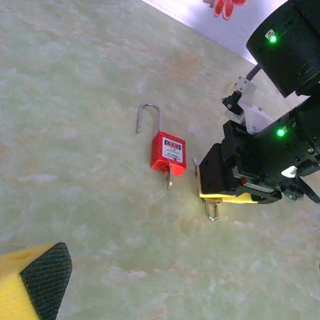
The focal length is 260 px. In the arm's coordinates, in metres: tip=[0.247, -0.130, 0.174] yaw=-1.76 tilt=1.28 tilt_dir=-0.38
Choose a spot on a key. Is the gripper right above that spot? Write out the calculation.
Key: at (168, 178)
Spot straight below the gripper: (81, 312)
Offset right in the picture ~ 0.056 m
Offset up in the picture ~ 0.145 m
Picture right, in the arm's axes = (cos(yaw), sin(yaw)) = (cos(-1.76), sin(-1.76)) = (-0.188, -0.982)
Picture up, in the arm's axes = (-sin(yaw), cos(yaw)) = (0.982, -0.188)
Move = offset right * picture right + offset up * picture up = 0.056 * (-0.188, -0.982) + 0.145 * (0.982, -0.188) = (0.132, -0.082) m
New position = tip + move = (0.247, -0.130) + (0.132, -0.082) = (0.379, -0.212) m
Distance to move = sqrt(0.132**2 + (-0.082)**2) = 0.155 m
Lined up (within 0.02 m)? 0.155 >= 0.02, so no
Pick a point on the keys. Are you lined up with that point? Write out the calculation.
Keys: at (213, 212)
Spot straight below the gripper: (81, 312)
Offset right in the picture ~ 0.124 m
Offset up in the picture ~ 0.125 m
Picture right, in the arm's axes = (cos(yaw), sin(yaw)) = (cos(-1.76), sin(-1.76)) = (-0.188, -0.982)
Picture up, in the arm's axes = (-sin(yaw), cos(yaw)) = (0.982, -0.188)
Move = offset right * picture right + offset up * picture up = 0.124 * (-0.188, -0.982) + 0.125 * (0.982, -0.188) = (0.099, -0.145) m
New position = tip + move = (0.247, -0.130) + (0.099, -0.145) = (0.346, -0.275) m
Distance to move = sqrt(0.099**2 + (-0.145)**2) = 0.176 m
Lined up (within 0.02 m)? 0.176 >= 0.02, so no
